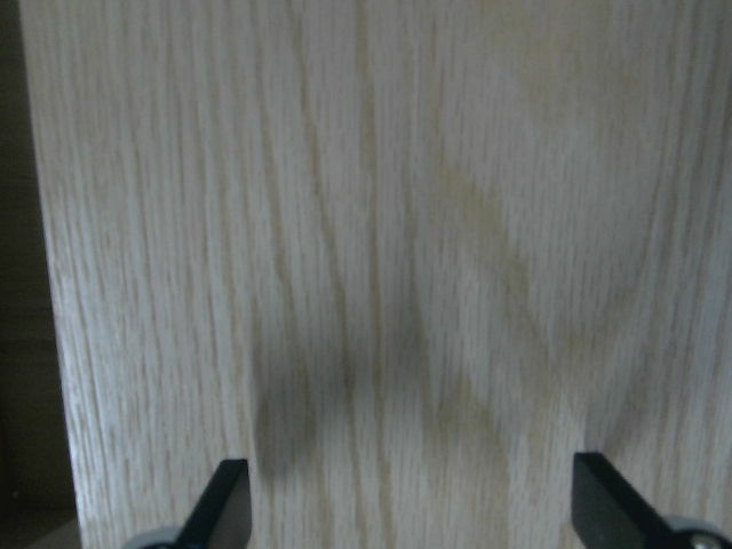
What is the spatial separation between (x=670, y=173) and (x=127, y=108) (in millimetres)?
156

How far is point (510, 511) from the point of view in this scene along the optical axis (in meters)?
0.172

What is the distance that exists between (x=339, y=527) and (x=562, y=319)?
0.319 feet

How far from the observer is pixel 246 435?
6.54 inches

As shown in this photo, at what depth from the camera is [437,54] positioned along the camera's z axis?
0.147m

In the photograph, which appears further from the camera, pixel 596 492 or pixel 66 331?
pixel 66 331

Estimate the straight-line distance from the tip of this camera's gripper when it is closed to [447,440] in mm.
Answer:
16

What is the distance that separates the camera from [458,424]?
166mm

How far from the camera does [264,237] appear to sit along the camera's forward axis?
0.511 feet

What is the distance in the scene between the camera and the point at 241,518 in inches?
5.35

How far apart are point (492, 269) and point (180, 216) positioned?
3.66 inches

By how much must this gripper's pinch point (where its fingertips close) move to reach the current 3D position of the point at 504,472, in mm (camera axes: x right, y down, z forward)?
(32, 5, 9)

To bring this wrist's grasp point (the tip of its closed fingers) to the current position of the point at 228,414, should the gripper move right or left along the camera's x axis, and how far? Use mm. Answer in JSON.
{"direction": "left", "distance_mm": 55}

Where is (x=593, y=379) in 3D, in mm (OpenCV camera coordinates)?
(70, 32, 164)

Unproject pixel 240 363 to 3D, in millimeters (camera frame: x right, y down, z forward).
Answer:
(-39, 26, 162)

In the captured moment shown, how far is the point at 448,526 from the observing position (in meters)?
0.173

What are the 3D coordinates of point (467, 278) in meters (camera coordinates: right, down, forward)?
(0.030, 0.001, 0.158)

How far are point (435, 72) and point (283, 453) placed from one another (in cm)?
12.3

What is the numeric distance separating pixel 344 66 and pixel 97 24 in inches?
2.70

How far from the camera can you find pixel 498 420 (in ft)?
0.545

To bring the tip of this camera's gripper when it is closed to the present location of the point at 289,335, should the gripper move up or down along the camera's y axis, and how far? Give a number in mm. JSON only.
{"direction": "up", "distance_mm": 40}

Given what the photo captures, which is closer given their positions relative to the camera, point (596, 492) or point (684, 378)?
point (596, 492)

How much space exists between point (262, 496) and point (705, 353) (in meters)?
0.145

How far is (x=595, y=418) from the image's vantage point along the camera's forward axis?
0.166 meters
